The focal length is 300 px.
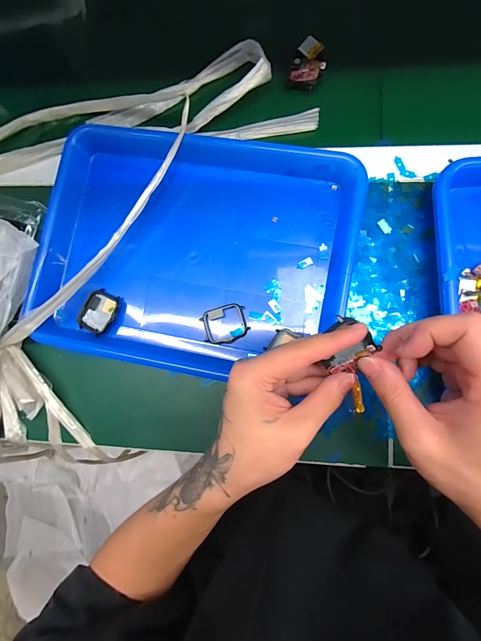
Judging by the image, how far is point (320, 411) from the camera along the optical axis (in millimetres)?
200

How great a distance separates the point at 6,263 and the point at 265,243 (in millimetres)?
263

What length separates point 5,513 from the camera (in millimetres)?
1066

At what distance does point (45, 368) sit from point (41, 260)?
0.397 ft

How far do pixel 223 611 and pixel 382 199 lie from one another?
1.350 ft

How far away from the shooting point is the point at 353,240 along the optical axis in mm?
297

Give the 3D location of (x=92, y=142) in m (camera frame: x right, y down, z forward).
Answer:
(-0.166, -0.200, 0.334)

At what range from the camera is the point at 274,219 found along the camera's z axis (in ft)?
1.071

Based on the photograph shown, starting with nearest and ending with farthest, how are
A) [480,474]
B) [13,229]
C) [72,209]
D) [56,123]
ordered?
1. [480,474]
2. [13,229]
3. [72,209]
4. [56,123]

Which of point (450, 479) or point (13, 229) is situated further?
point (13, 229)

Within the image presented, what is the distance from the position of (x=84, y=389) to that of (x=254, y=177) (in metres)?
0.305

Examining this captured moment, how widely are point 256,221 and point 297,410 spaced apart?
213 millimetres

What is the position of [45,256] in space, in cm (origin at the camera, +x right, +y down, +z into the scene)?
(-21.4, -7.1, 32.8)

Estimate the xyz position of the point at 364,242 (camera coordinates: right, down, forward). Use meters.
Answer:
(0.133, -0.084, 0.320)

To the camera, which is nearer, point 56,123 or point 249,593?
point 249,593

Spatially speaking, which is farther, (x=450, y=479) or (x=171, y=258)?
(x=171, y=258)

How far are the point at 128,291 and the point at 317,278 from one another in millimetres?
210

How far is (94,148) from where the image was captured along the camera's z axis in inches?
13.35

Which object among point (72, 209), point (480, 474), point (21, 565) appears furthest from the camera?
point (21, 565)

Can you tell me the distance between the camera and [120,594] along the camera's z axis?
0.259 m

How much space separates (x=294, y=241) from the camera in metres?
0.324

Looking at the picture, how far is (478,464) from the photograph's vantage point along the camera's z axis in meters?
0.165

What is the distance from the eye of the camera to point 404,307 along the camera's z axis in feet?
1.023
